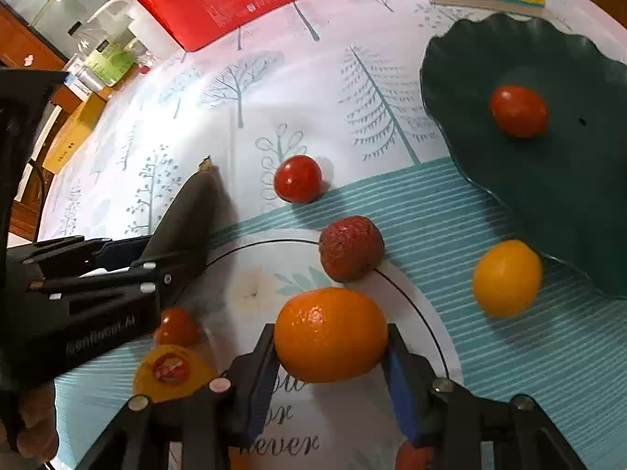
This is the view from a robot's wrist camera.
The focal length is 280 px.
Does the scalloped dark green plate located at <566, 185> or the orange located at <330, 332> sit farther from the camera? scalloped dark green plate
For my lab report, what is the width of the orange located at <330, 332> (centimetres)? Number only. 4.3
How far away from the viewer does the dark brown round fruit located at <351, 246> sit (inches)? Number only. 4.8
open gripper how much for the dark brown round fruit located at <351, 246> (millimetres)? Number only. 29
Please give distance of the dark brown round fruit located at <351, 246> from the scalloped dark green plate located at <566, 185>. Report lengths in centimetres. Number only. 13.2
